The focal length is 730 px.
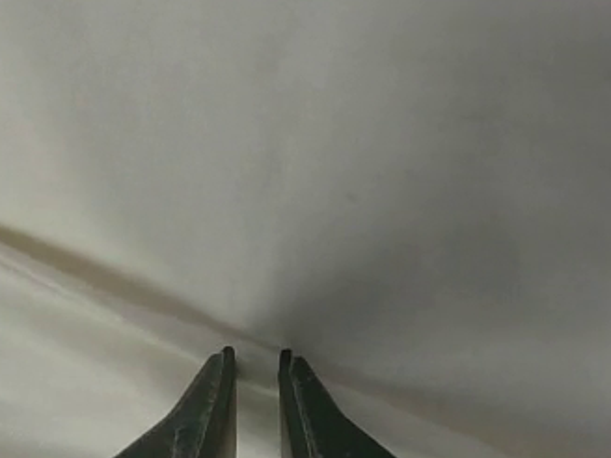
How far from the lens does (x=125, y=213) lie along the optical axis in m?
0.152

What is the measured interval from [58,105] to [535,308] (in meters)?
0.102

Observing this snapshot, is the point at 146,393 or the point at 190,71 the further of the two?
the point at 146,393

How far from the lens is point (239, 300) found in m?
0.153

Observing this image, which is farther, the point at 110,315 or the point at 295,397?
the point at 110,315

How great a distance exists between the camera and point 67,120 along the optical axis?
0.148 m

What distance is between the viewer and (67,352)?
174 mm

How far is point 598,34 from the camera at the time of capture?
11.5cm

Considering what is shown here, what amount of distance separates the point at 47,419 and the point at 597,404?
0.133 m

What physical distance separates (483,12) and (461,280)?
1.91 inches

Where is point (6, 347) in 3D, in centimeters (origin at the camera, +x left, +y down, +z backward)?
(7.6, 3.0, -18.0)

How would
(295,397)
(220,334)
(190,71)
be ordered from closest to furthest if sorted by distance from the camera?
(295,397) < (190,71) < (220,334)

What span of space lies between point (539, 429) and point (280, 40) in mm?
90

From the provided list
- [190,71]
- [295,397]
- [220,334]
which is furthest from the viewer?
[220,334]

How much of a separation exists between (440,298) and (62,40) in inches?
3.52

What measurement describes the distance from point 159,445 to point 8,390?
111 mm

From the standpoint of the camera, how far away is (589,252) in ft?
0.425

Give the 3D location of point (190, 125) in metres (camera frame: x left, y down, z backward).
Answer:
(0.022, -0.020, -0.141)

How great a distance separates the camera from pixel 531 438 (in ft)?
0.477

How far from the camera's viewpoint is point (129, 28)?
0.138 meters

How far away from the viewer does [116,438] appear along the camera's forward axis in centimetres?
18.1

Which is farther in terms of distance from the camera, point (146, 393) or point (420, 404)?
point (146, 393)

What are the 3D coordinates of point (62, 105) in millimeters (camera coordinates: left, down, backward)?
(50, -25, -148)
